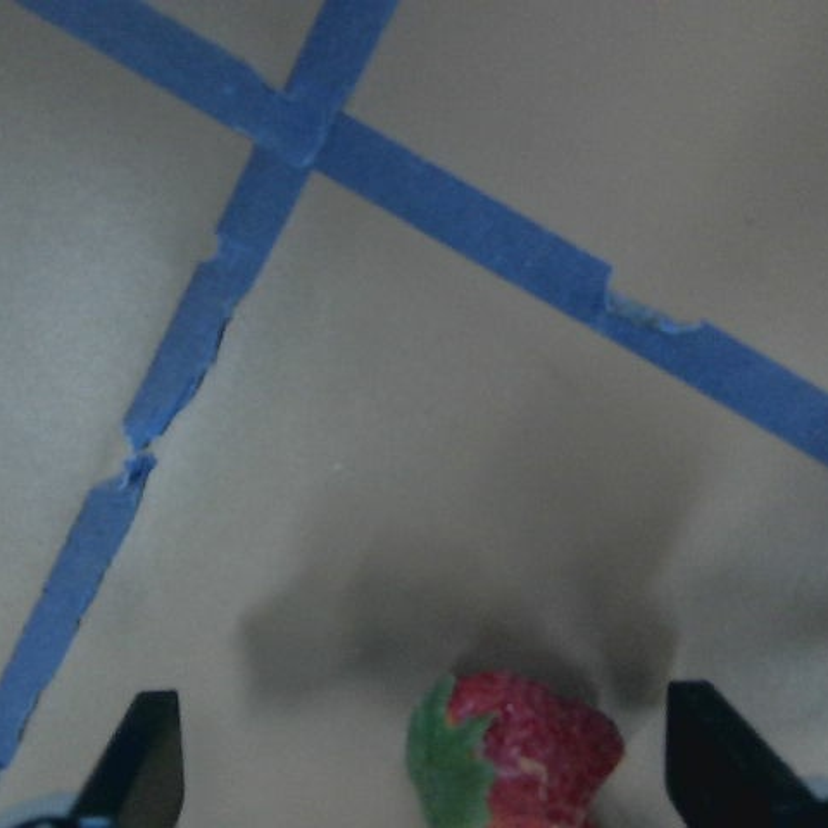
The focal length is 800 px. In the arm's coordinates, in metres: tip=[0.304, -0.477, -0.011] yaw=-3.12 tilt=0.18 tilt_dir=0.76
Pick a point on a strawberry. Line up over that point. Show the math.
Strawberry: at (502, 754)
Where the gripper would land: (418, 704)
Offset right in the image: about 0.016 m
Offset up in the image: about 0.013 m (as if seen from straight overhead; perspective puts the point's pixel below the landing spot)
Image right, in the arm's axes = (cos(yaw), sin(yaw)) = (cos(-3.12), sin(-3.12)) = (-1.000, -0.022)
Image up, in the arm's axes = (-sin(yaw), cos(yaw)) = (0.022, -1.000)
Move = offset right * image right + offset up * image up = 0.016 * (-1.000, -0.022) + 0.013 * (0.022, -1.000) = (-0.016, -0.013) m
Goal = tip + move = (0.304, -0.477) + (-0.016, -0.013) = (0.288, -0.490) m
Length of the move = sqrt((-0.016)^2 + (-0.013)^2) = 0.021 m
Lined up before moving (within 0.02 m)? 0.021 >= 0.02, so no
